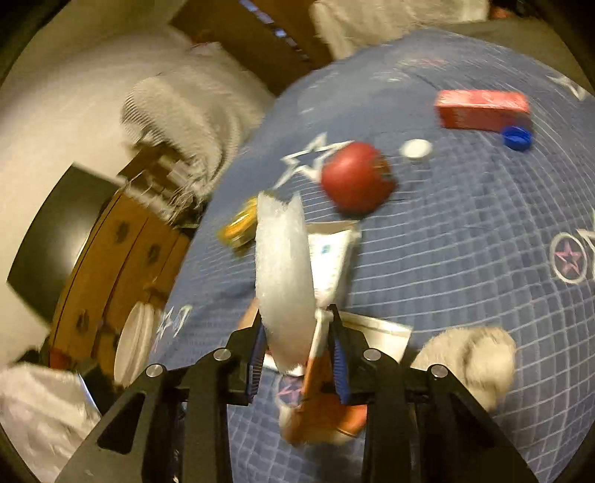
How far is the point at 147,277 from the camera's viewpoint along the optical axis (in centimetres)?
86.9

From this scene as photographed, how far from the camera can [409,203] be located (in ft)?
0.691

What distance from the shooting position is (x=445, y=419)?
43 millimetres

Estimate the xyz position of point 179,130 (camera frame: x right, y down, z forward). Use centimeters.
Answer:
(-72.9, -76.7, 113.4)

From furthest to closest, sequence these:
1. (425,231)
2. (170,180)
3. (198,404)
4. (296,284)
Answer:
(170,180) → (425,231) → (296,284) → (198,404)

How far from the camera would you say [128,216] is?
82.3cm

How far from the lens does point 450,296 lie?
0.458ft

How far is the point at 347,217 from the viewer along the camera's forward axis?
254 millimetres

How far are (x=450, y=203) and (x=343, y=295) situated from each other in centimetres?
13.7

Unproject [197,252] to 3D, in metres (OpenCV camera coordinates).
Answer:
(-0.223, -0.003, 0.479)

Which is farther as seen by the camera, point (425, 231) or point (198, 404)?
point (425, 231)

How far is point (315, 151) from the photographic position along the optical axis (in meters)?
0.397

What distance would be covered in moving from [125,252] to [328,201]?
0.944 meters

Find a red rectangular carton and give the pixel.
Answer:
(482, 109)

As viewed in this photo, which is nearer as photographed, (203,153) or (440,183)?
(440,183)

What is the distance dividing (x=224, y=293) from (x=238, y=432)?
7.73 inches

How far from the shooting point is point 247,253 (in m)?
0.341

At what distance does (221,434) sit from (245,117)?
173.7cm
